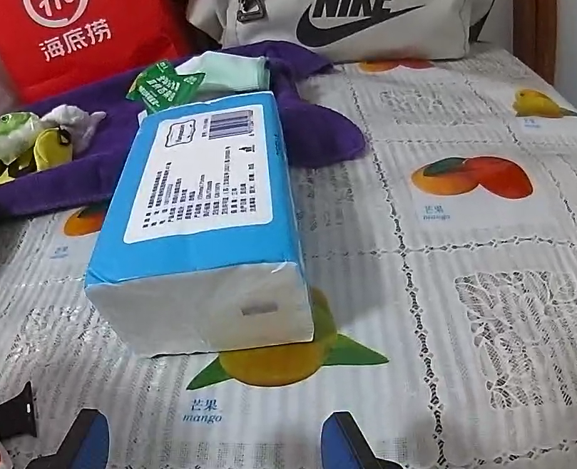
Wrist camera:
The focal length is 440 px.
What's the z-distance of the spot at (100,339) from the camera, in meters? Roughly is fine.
0.21 m.
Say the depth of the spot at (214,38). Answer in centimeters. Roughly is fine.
50 cm.
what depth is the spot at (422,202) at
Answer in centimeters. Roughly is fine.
26 cm.
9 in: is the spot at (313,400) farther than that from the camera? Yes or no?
No.
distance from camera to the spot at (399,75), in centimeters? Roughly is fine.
43 cm.
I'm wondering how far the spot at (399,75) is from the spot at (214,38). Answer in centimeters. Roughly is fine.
23 cm.
